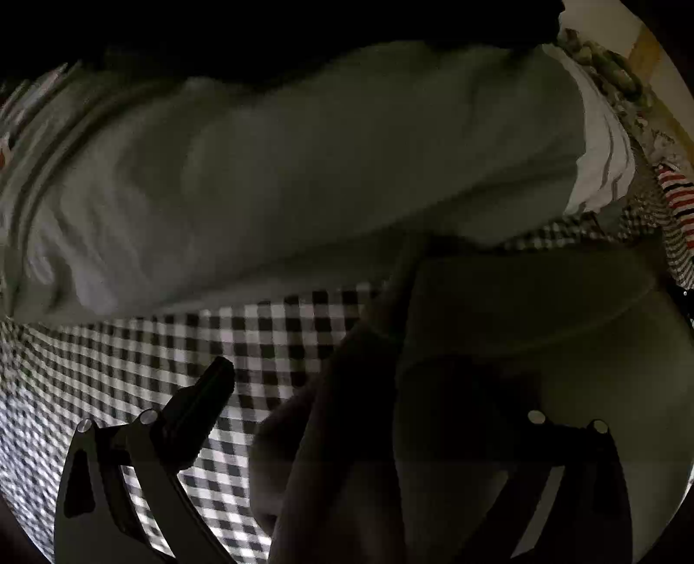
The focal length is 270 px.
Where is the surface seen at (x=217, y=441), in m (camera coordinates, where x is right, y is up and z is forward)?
(-0.101, -0.121, 0.167)

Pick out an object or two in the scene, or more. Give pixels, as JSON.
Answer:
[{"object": "dark cloth", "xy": [499, 356]}, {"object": "grey pillow", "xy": [304, 165]}]

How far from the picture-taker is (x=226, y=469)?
0.523 ft

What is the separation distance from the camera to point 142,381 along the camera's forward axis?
0.176 m

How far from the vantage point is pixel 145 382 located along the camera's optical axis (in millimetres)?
176

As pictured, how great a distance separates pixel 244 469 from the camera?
16.1 cm

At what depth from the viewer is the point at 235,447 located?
0.167 m

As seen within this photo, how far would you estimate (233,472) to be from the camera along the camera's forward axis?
6.26 inches

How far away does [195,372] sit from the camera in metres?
0.183

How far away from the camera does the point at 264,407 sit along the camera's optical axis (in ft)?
0.586

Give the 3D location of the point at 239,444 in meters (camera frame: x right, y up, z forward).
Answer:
(-0.082, -0.120, 0.168)
